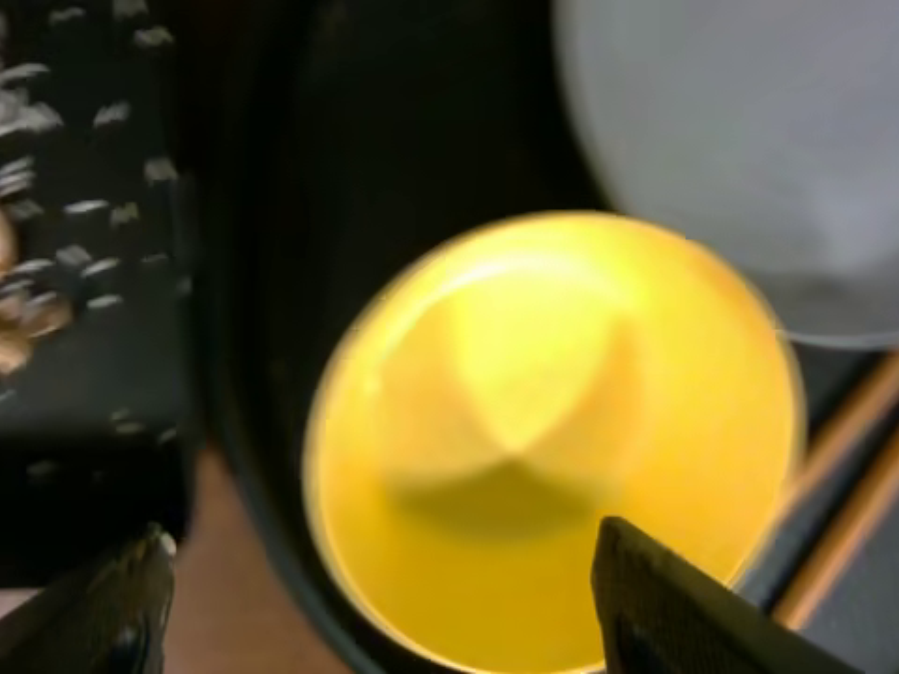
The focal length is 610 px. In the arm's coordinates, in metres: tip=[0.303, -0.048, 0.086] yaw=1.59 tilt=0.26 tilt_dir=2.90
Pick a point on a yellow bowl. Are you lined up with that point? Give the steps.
Yellow bowl: at (555, 440)
Going straight down, the gripper lands at: (363, 393)
Error right in the picture ≈ 0.061 m
Error up in the picture ≈ -0.017 m
Picture right, in the arm's axes = (cos(yaw), sin(yaw)) = (cos(1.59), sin(1.59)) = (-0.019, 1.000)
Picture up, in the arm's axes = (-sin(yaw), cos(yaw)) = (-1.000, -0.019)
Move = error right * picture right + error up * picture up = 0.061 * (-0.019, 1.000) + (-0.017) * (-1.000, -0.019) = (0.016, 0.061) m
Goal = tip + move = (0.303, -0.048) + (0.016, 0.061) = (0.319, 0.013) m
Distance to move = sqrt(0.016^2 + 0.061^2) = 0.063 m
Lined up (within 0.02 m)? 0.063 >= 0.02, so no
